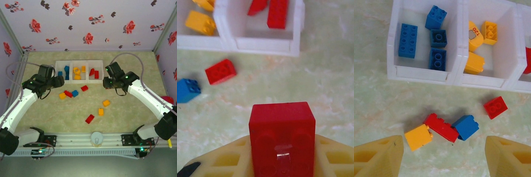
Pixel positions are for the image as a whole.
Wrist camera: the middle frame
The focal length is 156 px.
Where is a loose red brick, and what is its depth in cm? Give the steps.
Location: (219, 70)
Edge pixels: (207, 78), (233, 66)
Size in the image = √((233 - 207)² + (78 - 66)²) = 29 px
Actual size ≈ 5.2 cm
Depth = focal length · actual size / size in the image = 156 · 5.2 / 29 = 28.0 cm
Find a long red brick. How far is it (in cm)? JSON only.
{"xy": [278, 9], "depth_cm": 27.5}
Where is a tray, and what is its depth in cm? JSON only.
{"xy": [223, 42], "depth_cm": 26.3}
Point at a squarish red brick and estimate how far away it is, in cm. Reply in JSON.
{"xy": [282, 125], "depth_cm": 7.0}
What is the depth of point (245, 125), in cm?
28.7
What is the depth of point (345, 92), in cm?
26.5
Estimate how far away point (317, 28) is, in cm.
28.4
